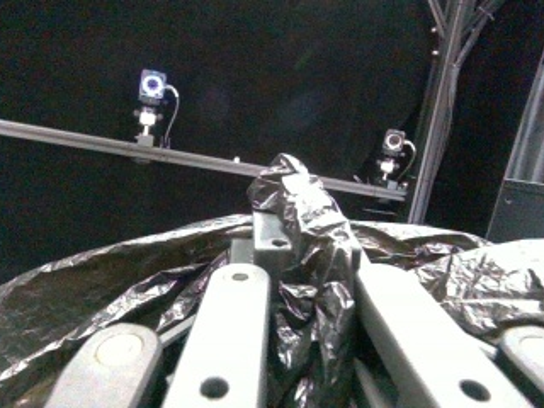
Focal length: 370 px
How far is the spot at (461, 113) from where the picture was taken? 1.42 metres, roughly.
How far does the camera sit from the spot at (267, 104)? Estimated at 1.31 metres.
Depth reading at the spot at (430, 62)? It's 1.47 metres away.
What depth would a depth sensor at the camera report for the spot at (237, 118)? Estimated at 1.29 metres.
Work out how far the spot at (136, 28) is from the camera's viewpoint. Somewhere near 1.13 metres.
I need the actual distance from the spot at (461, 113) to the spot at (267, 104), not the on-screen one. About 0.74 metres, straight-line.
